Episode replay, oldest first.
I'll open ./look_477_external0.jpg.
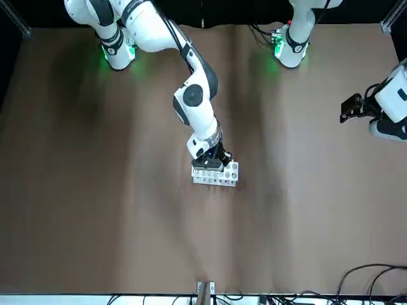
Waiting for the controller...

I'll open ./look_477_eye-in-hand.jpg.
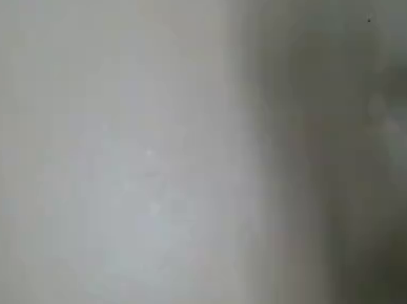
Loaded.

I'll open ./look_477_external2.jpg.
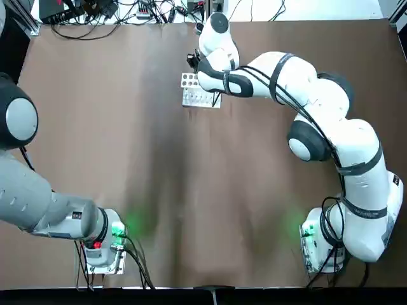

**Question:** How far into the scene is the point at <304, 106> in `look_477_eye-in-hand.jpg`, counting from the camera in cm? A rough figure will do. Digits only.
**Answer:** 57

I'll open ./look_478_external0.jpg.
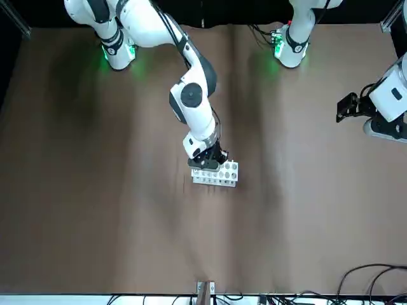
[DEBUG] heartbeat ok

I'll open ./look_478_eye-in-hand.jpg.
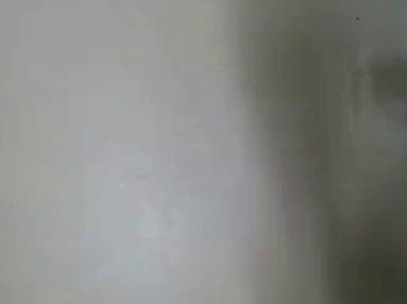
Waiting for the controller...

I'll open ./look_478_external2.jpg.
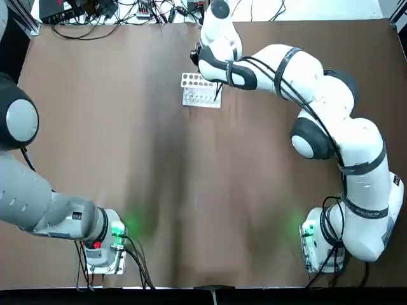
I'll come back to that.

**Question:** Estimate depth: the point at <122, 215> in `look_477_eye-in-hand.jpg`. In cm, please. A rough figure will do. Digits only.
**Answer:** 59

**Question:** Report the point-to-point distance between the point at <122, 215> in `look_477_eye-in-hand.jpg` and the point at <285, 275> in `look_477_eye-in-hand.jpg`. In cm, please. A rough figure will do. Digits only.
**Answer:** 26

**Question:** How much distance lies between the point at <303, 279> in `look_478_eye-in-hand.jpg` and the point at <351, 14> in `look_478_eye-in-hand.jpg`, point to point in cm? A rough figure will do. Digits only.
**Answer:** 38

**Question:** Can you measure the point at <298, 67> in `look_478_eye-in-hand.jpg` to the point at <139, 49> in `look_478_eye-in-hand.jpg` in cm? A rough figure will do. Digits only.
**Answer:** 22

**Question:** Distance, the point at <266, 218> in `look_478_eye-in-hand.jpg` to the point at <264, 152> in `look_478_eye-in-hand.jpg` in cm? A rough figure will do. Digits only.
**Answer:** 10

